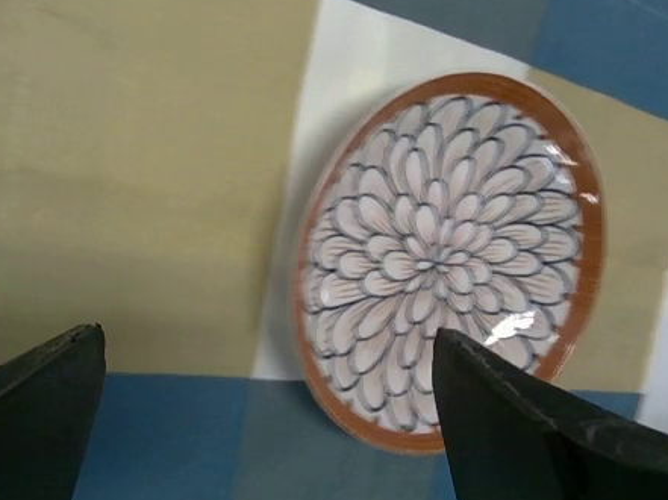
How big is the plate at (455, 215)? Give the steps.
True size ≈ 20.2 cm
Opposite edges: (420, 453), (479, 73)
Apparent size = √((479 - 420)² + (453 - 73)²) = 385 px
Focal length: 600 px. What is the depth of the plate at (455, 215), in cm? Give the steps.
Distance from the camera = focal length × true size / apparent size = 600 × 20.2 / 385 = 31.5 cm
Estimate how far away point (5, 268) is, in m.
0.25
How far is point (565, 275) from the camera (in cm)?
36.1
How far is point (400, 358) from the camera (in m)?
0.34
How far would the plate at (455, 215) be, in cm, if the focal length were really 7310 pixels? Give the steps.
Distance from the camera = focal length × true size / apparent size = 7310 × 20.2 / 385 = 383.5 cm
